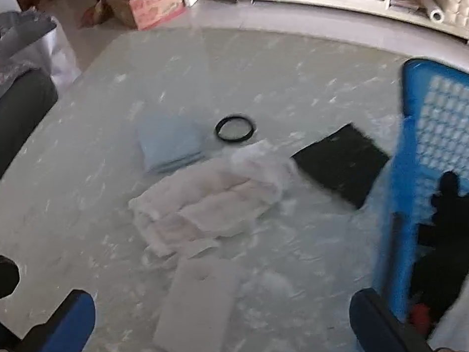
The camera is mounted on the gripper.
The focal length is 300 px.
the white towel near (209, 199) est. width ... 81 millimeters
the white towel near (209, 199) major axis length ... 173 millimeters
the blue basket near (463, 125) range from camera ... 217 millimeters
